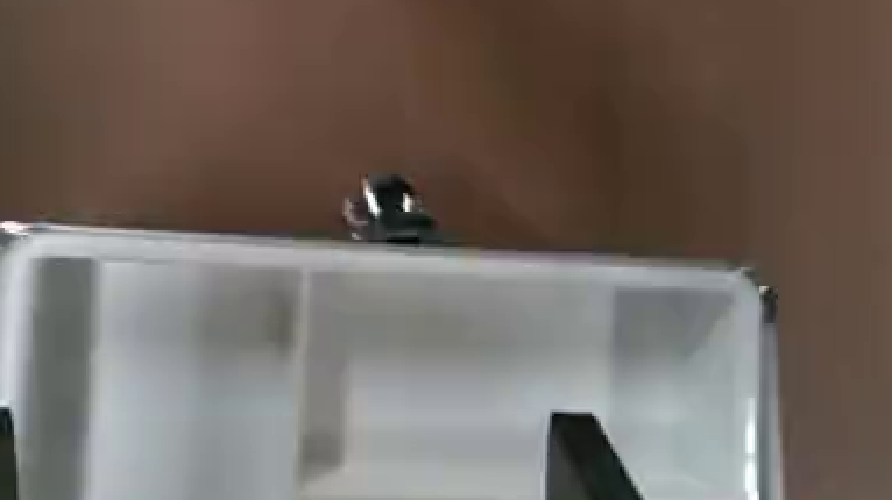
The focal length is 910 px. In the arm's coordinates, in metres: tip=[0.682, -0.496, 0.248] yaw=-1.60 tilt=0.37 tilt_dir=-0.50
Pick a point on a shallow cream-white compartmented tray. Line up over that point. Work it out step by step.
Shallow cream-white compartmented tray: pixel (280, 438)
Going straight down, the gripper lands at: (237, 370)
Error right in the image ≈ 0.016 m
Error up in the image ≈ -0.023 m
Image right, in the arm's axes = (cos(yaw), sin(yaw)) = (cos(-1.60), sin(-1.60)) = (-0.029, -1.000)
Image up, in the arm's axes = (-sin(yaw), cos(yaw)) = (1.000, -0.029)
Move = error right · image right + error up · image up = 0.016 · (-0.029, -1.000) + (-0.023) · (1.000, -0.029) = (-0.023, -0.015) m
New position = tip + move = (0.682, -0.496) + (-0.023, -0.015) = (0.659, -0.511) m
Length of the move = √((-0.023)² + (-0.015)²) = 0.027 m
Lined up to begin with (within 0.02 m)? 0.027 ≥ 0.02, so no
